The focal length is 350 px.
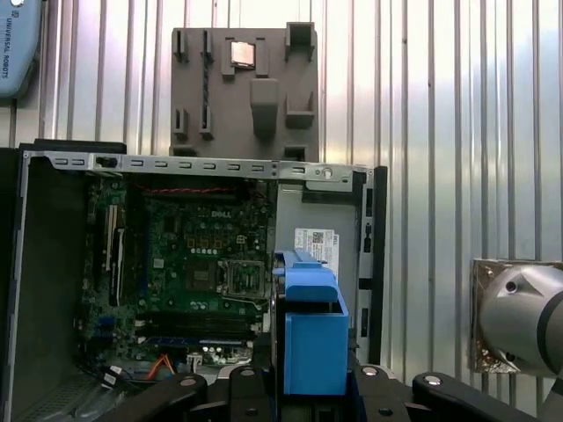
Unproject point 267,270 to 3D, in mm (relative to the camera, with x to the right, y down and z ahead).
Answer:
(-16, 74, 467)

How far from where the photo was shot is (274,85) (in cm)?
35.3

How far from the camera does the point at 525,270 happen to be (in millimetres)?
471

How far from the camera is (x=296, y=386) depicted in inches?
4.46

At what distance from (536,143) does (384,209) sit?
13.90 inches

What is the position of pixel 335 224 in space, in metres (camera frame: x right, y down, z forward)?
(0.054, 0.009, 0.336)

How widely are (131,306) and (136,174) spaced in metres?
0.21

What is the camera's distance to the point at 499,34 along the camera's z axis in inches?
20.41

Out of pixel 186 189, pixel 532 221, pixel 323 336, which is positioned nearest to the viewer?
pixel 323 336

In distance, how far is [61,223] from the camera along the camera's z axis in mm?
396

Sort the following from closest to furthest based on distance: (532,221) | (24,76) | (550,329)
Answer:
(550,329), (24,76), (532,221)

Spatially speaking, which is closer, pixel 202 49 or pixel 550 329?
pixel 550 329

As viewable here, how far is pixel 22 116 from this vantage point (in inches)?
19.27

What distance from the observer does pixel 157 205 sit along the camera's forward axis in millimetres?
471

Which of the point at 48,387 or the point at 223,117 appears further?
the point at 223,117

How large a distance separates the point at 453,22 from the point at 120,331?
65.0cm

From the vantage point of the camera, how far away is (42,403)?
379mm

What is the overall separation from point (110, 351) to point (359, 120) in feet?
1.53

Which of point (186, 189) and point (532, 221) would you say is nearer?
point (186, 189)

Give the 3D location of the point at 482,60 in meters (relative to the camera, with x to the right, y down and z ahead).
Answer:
(0.304, -0.232, 0.518)

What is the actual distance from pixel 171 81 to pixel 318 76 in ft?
0.69

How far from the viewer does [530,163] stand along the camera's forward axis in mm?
509

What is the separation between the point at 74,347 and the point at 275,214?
33.1cm
